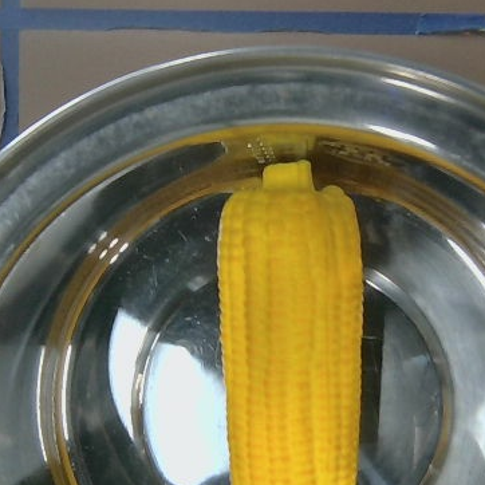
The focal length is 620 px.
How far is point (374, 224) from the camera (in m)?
0.235
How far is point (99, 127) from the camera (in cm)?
16.8
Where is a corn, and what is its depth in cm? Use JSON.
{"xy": [288, 236], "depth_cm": 20.0}
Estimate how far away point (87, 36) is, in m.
0.293
